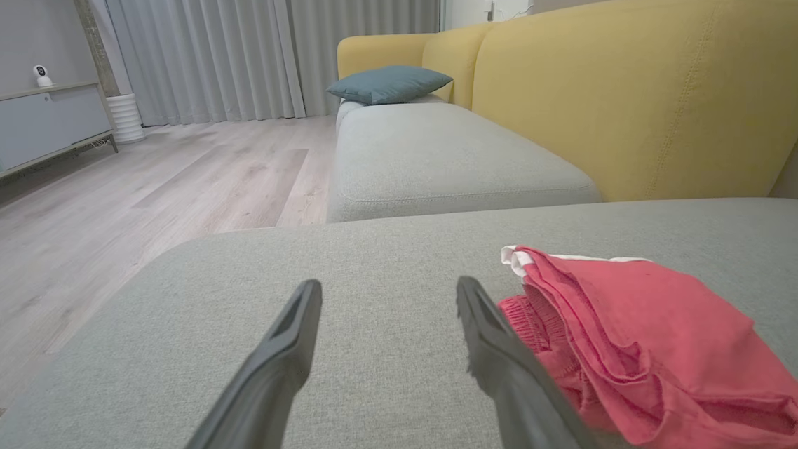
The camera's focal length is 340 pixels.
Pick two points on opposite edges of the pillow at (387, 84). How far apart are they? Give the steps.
True size ≈ 64.7 cm
Edges: (328, 88), (451, 81)
Apparent size = √((451 - 328)² + (88 - 81)²) = 123 px
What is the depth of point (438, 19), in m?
3.216
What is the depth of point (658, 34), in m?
0.587
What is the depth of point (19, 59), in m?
2.066
